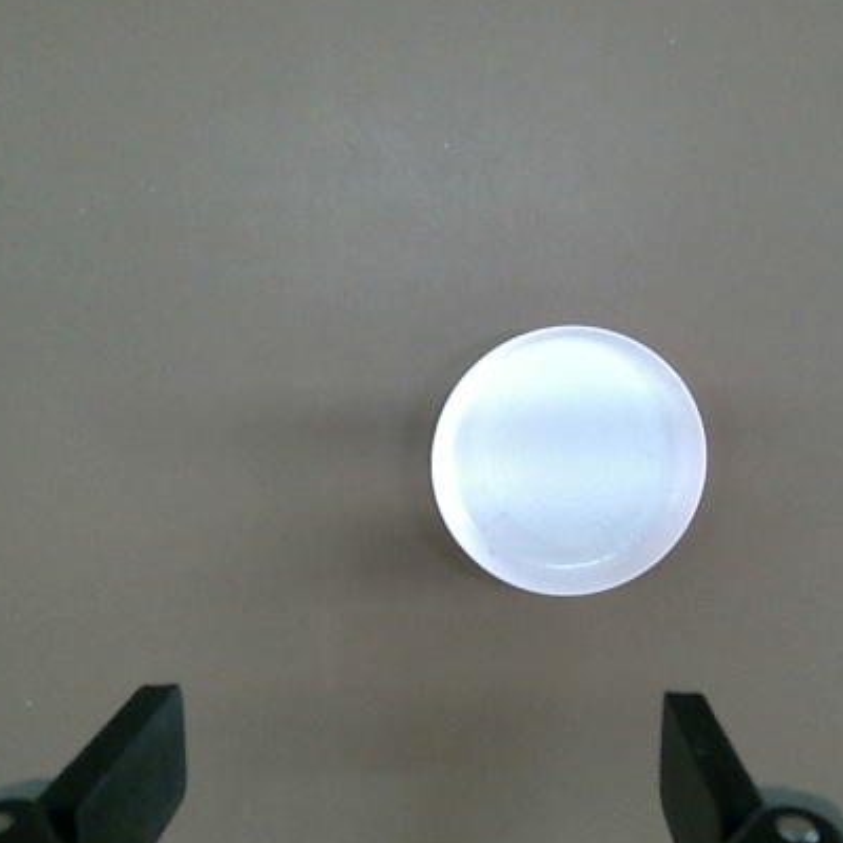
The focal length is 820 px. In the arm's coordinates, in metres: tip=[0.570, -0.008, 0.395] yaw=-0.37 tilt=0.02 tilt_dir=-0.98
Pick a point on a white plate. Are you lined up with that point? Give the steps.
White plate: at (572, 460)
Where the gripper would land: (450, 429)
Offset right in the image ≈ 0.083 m
Offset up in the image ≈ -0.024 m
Image right, in the arm's axes = (cos(yaw), sin(yaw)) = (cos(-0.37), sin(-0.37)) = (0.932, -0.362)
Image up, in the arm's axes = (-sin(yaw), cos(yaw)) = (0.362, 0.932)
Move = offset right * image right + offset up * image up = 0.083 * (0.932, -0.362) + (-0.024) * (0.362, 0.932) = (0.069, -0.052) m
New position = tip + move = (0.570, -0.008) + (0.069, -0.052) = (0.639, -0.060) m
Length of the move = sqrt(0.069^2 + (-0.052)^2) = 0.086 m
Lined up (within 0.02 m)? 0.086 >= 0.02, so no
